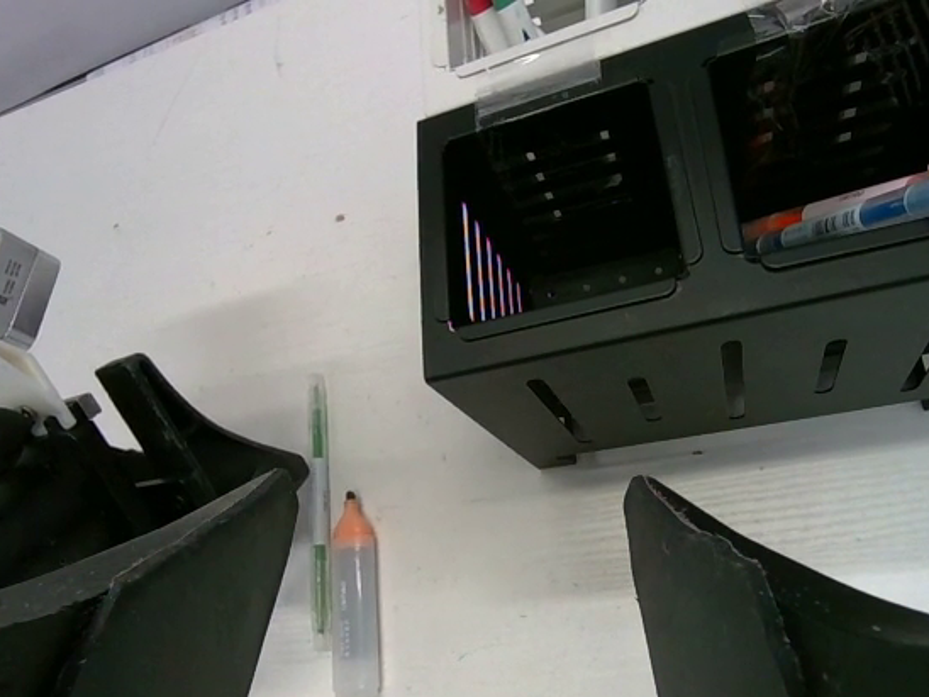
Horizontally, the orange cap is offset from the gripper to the left.
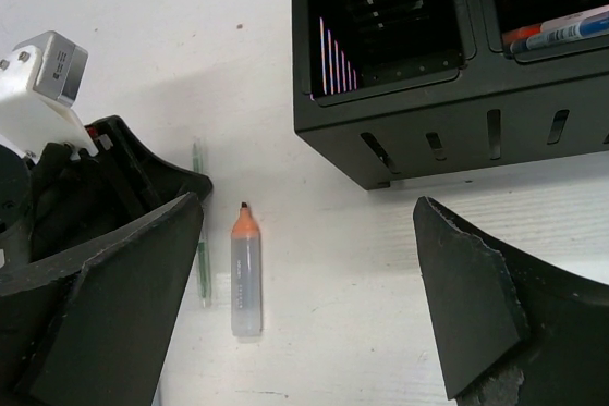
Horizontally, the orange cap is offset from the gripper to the left.
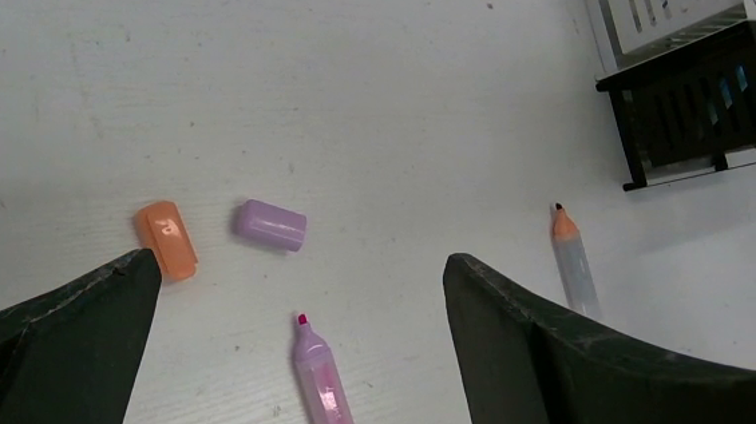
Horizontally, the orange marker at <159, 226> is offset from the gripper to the left.
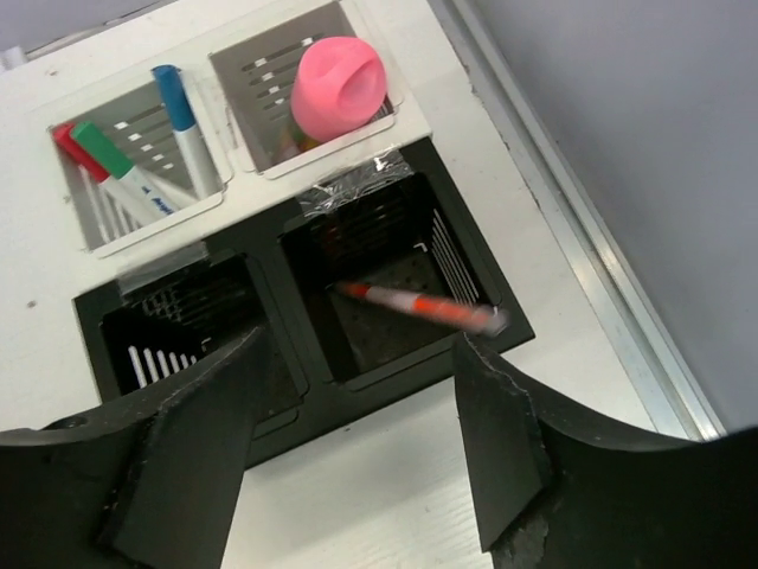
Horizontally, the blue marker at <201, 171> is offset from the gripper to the left.
